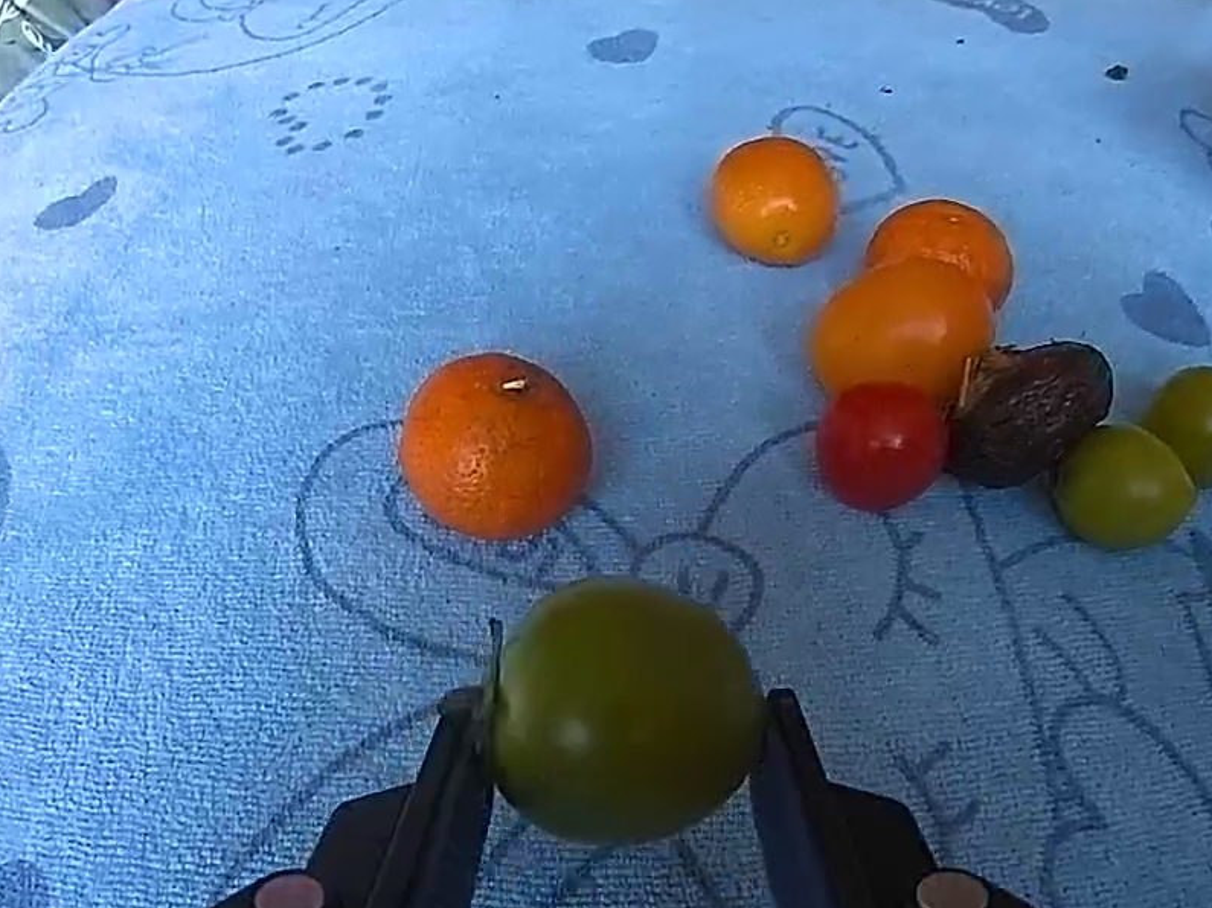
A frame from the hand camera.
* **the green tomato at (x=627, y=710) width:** 1.2 in
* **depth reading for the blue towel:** 7.6 in
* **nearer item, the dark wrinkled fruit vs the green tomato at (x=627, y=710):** the green tomato
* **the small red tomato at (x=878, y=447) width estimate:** 1.1 in
